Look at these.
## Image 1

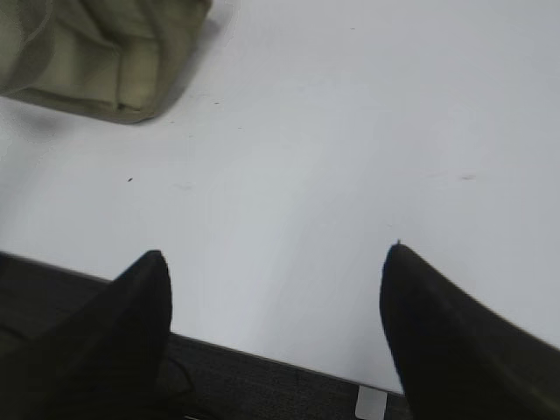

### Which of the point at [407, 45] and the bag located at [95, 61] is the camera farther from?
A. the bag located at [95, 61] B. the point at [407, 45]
B.

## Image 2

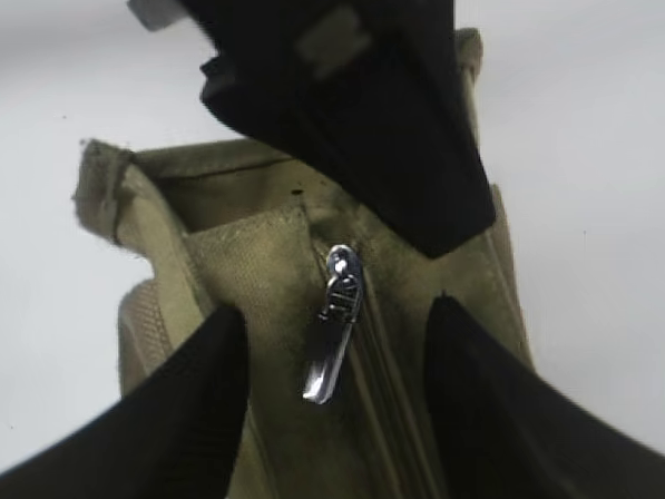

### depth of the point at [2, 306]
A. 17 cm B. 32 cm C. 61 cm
B.

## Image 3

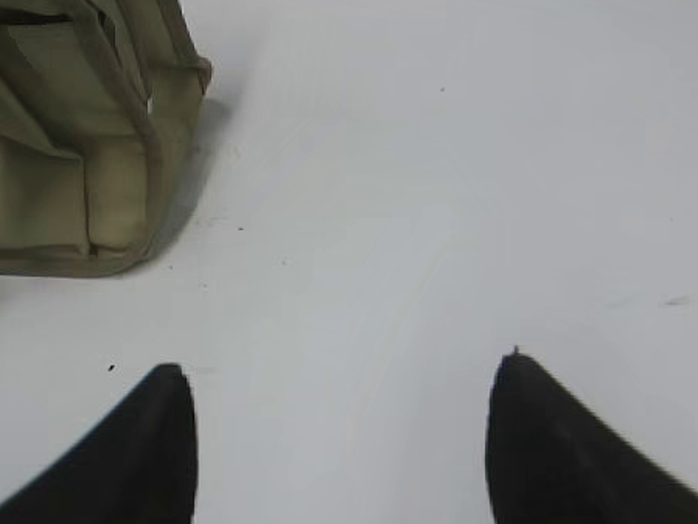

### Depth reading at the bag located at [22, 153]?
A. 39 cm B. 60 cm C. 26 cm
A.

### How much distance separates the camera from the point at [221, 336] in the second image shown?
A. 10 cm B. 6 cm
A.

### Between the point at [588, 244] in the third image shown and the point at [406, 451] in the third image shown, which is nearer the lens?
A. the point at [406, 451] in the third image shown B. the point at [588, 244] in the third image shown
A.

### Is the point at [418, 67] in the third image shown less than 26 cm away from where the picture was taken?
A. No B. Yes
A.

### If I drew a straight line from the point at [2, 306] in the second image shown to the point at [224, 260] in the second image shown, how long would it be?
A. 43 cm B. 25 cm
B.

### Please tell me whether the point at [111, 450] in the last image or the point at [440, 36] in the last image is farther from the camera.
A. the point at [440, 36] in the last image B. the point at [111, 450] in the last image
A.

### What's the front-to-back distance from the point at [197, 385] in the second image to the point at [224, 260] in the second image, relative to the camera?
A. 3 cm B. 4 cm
B.

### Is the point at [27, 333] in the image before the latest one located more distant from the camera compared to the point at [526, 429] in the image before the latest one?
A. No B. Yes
B.

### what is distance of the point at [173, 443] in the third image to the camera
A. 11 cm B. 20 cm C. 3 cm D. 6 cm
A.

